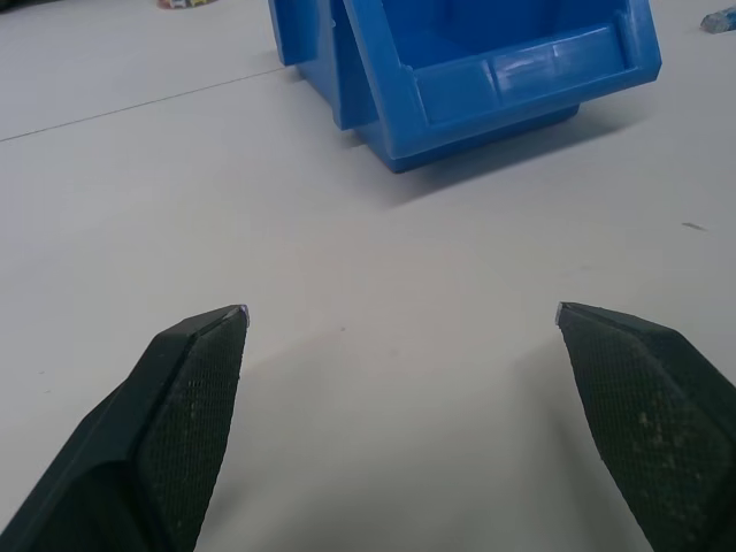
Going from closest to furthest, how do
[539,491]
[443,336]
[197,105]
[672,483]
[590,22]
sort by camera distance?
[672,483] → [539,491] → [443,336] → [590,22] → [197,105]

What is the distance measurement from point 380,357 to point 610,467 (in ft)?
0.21

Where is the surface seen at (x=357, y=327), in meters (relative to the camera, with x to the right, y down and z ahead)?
(-0.003, 0.015, 0.140)

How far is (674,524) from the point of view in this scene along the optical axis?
0.209ft

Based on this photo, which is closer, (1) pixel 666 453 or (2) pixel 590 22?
(1) pixel 666 453

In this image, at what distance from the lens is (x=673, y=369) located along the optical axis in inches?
2.60

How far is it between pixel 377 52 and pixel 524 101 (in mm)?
60

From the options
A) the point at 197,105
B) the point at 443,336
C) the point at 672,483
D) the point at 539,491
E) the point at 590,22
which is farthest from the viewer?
the point at 197,105

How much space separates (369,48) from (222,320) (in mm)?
114

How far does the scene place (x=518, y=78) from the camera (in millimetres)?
172

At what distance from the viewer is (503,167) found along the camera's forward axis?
0.644ft

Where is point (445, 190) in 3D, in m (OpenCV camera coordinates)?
(0.032, -0.036, 0.188)

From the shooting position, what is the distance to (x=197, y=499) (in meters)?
0.07

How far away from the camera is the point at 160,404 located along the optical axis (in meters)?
0.06

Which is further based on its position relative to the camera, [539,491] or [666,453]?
[539,491]

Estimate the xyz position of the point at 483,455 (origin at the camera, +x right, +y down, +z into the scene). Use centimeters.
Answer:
(2.7, 4.2, 10.6)

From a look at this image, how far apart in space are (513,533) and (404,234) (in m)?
0.11

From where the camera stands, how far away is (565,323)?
0.10m

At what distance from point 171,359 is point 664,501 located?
7.6 cm

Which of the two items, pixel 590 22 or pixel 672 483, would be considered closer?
pixel 672 483

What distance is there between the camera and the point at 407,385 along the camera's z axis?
0.12 meters

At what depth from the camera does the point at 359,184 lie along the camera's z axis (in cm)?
19.5

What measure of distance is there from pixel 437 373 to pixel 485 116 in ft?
0.33
